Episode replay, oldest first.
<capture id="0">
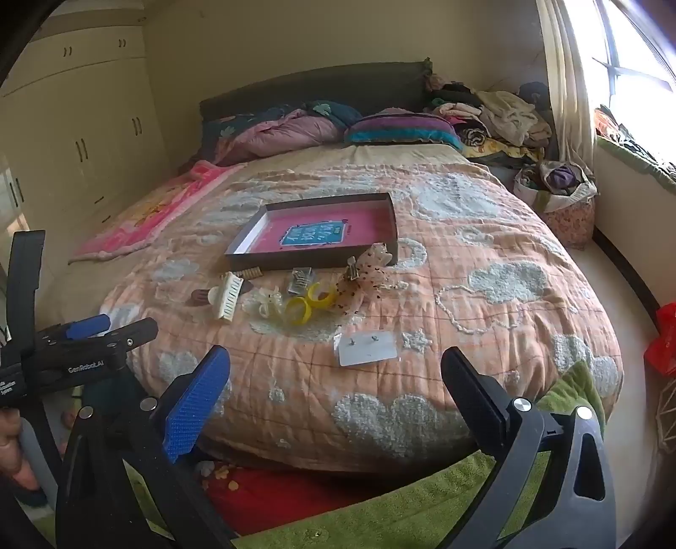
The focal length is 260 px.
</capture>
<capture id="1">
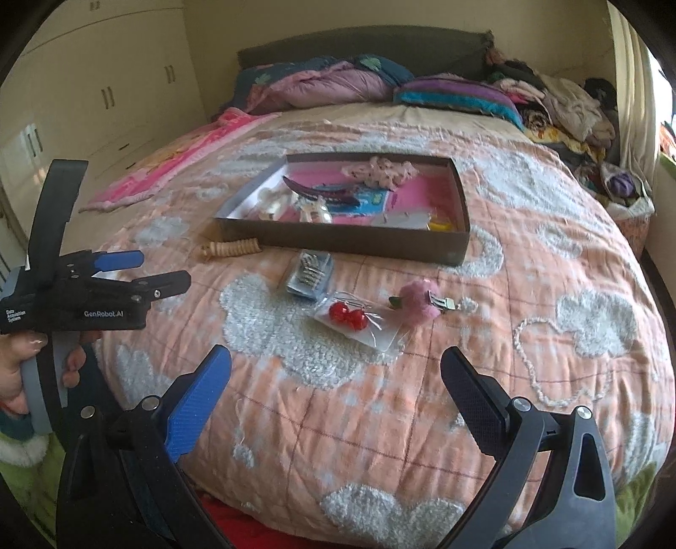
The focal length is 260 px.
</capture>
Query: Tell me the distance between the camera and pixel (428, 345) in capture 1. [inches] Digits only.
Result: 7.6
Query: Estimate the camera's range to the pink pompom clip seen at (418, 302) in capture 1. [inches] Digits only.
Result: 7.2
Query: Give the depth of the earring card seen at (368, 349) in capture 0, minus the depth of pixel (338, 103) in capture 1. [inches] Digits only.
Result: -34.4
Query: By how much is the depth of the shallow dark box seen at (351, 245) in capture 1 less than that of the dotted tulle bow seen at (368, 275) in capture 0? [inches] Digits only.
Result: 1.8
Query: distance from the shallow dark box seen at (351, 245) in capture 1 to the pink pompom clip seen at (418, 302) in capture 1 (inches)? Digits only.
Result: 4.2
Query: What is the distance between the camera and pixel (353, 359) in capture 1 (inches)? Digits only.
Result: 7.7
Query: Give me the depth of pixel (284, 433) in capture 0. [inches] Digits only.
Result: 10.2
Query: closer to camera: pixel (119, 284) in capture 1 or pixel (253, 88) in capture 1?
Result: pixel (119, 284) in capture 1
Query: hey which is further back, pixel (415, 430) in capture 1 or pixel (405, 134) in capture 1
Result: pixel (405, 134) in capture 1
